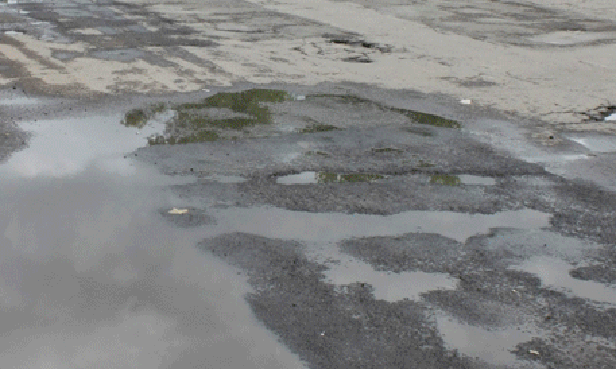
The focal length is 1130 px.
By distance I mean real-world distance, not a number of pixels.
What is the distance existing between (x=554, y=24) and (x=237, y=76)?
4.05m

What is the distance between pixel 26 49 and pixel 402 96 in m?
3.43

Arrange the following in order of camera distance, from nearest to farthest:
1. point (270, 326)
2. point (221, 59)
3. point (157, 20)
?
point (270, 326) → point (221, 59) → point (157, 20)

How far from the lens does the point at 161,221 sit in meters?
5.20

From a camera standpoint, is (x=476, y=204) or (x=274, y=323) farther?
(x=476, y=204)

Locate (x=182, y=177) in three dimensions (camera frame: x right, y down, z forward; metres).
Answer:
(-0.65, -0.04, 5.86)

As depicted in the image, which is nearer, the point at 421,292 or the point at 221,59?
the point at 421,292

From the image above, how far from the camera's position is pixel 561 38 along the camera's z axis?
408 inches

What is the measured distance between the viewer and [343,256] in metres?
4.81

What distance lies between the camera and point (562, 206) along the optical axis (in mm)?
5581

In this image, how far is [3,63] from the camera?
28.7 ft

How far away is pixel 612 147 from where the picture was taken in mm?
6711

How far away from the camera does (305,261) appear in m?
4.74

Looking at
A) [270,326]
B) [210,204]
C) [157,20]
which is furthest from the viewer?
[157,20]

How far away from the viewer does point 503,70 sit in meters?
8.86

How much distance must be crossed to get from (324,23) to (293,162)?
502 centimetres

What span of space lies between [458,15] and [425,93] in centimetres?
388

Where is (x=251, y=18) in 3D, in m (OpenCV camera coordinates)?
(-0.57, -1.67, 11.25)

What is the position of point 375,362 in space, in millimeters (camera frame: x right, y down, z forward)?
(222, 595, 3873)

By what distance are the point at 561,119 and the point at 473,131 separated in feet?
2.38

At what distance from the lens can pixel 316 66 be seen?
8.86 meters

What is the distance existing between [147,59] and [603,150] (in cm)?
387

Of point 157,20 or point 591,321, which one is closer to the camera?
point 591,321
